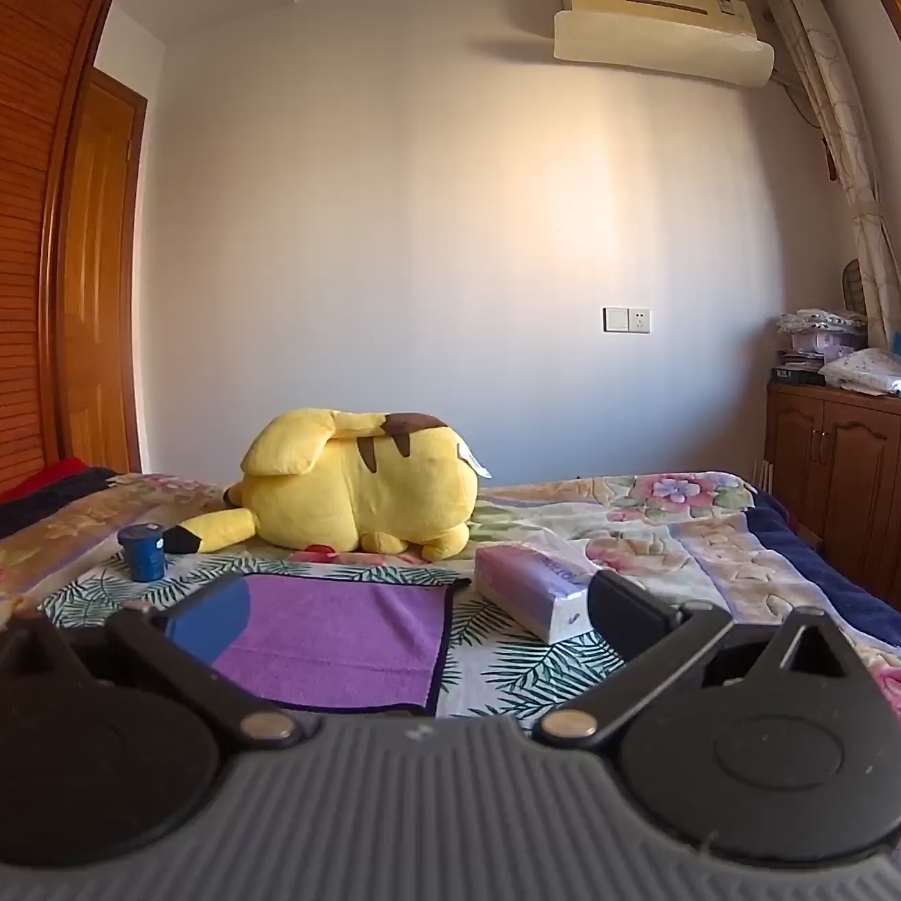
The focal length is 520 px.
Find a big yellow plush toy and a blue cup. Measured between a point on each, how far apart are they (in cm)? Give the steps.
Big yellow plush toy: pixel (378, 483), depth ≈ 76.4 cm
Blue cup: pixel (143, 543), depth ≈ 57.9 cm
Difference in the image plane ≈ 29.8 cm
Depth difference = 76.4 - 57.9 = 18.5 cm
Distance = √(difference in the image plane² + depth difference²) = √(29.8² + 18.5²) = 35.1 cm
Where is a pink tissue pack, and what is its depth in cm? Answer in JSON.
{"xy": [543, 589], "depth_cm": 47.6}
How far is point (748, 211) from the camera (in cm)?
145.4
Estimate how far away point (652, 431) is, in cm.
166.0
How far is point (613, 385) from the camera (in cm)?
165.5
